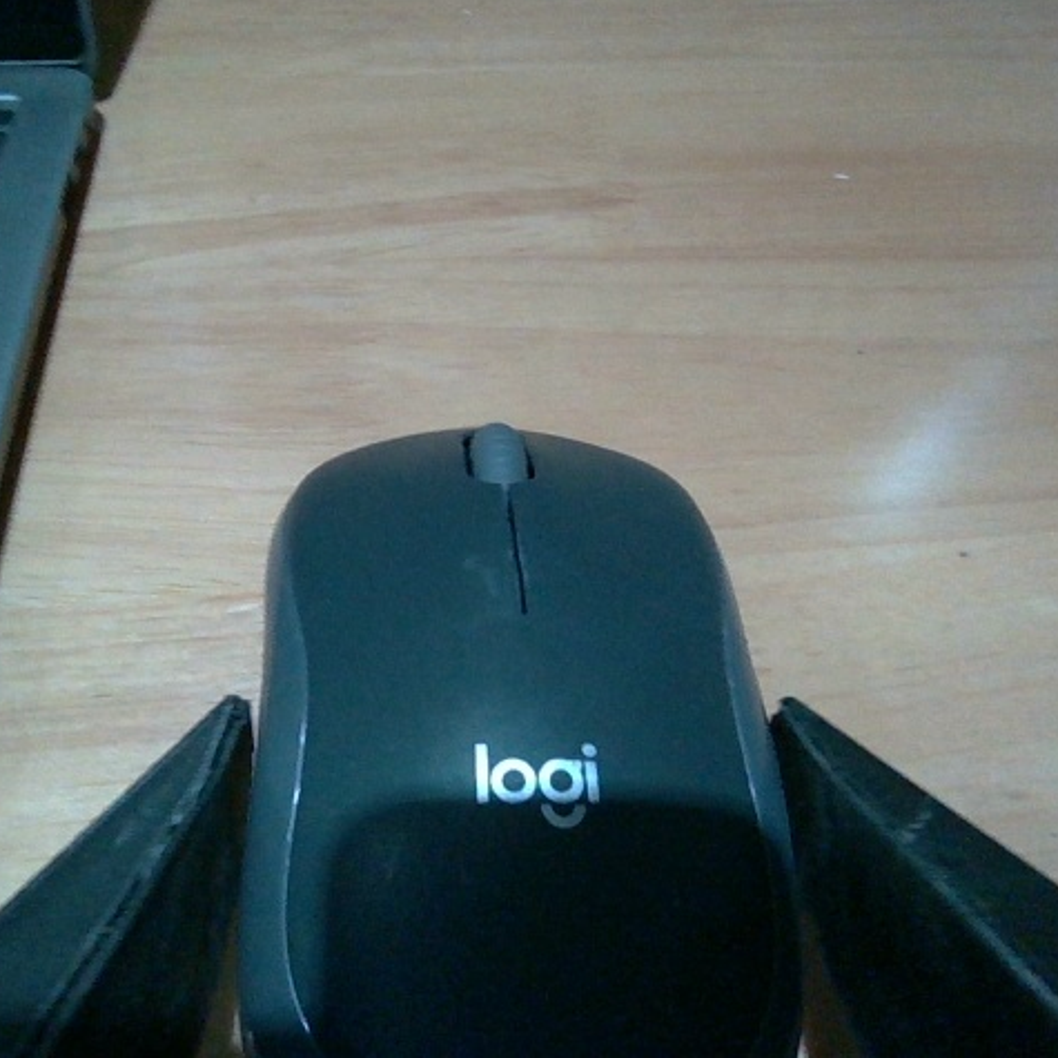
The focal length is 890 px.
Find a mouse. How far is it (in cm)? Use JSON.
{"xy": [522, 836], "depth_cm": 7.9}
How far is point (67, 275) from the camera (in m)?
0.18
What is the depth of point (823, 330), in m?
0.18
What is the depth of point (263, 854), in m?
0.08
